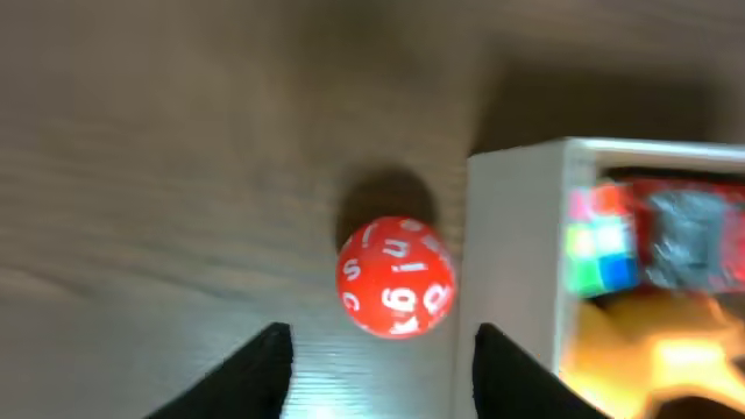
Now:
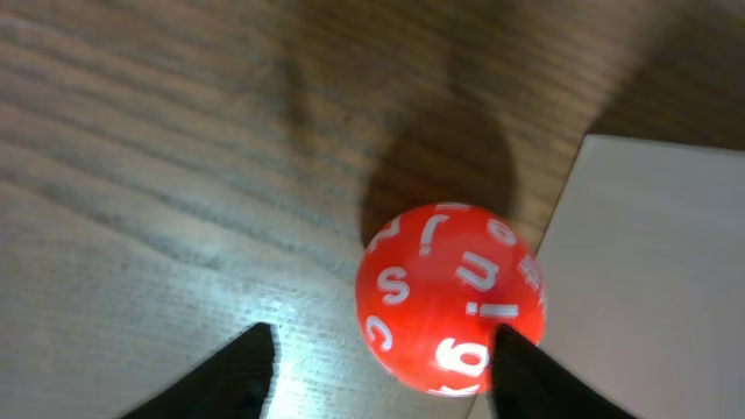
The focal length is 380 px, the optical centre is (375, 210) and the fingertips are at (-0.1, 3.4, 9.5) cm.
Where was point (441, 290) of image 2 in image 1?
[376, 263]
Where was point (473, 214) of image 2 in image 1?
[392, 219]
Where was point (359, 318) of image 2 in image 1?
[339, 297]
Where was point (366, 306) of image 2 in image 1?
[340, 288]
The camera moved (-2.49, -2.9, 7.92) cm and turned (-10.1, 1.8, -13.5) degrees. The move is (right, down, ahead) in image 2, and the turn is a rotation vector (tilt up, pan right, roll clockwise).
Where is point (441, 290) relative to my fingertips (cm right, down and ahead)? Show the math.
Same point in image 1: (376, 263)
Lens distortion: small
Without the rotation = (376, 263) rotated by (10.1, -1.8, 13.5) degrees = (360, 194)
Shift in y = 194 - 290 = -96 px
Pixels from centre = 194 - 210 = -16 px
Depth = (focal length * move down - pixels from centre * move ahead) / shift = (380 * (-2.9) - (-16) * 7.92) / (-96) = (-1102 - (-126.72)) / (-96) = -975.28 / (-96) = 10.2 cm
Right of the camera = (x - centre x) * depth / focal length = (441 - 375) * 10.2 / 380 = 1.8 cm
Down from the camera = (y - centre y) * depth / focal length = (290 - 210) * 10.2 / 380 = 2.1 cm
From the fingertips = (right, down, depth) - fingertips = (1.8, 2.1, 10.2) - (-0.1, 3.4, 9.5) = (1.9, -1.3, 0.7) cm
Is that point where the fingertips would close? maybe
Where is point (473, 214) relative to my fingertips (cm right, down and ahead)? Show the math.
Same point in image 1: (392, 219)
Lens distortion: small
Without the rotation = (392, 219) rotated by (10.1, -1.8, 13.5) degrees = (386, 155)
Shift in x = 386 - 473 = -87 px
Pixels from centre = 386 - 375 = 11 px
Depth = (focal length * move right - pixels from centre * move ahead) / shift = (380 * (-2.49) - 11 * 7.92) / (-87) = (-946.2 - 87.12) / (-87) = -1033.32 / (-87) = 11.9 cm
Right of the camera = (x - centre x) * depth / focal length = (473 - 375) * 11.9 / 380 = 3.1 cm
Down from the camera = (y - centre y) * depth / focal length = (214 - 210) * 11.9 / 380 = 0.1 cm
From the fingertips = (right, down, depth) - fingertips = (3.1, 0.1, 11.9) - (-0.1, 3.4, 9.5) = (3.2, -3.3, 2.4) cm
Is that point where the fingertips would close? no
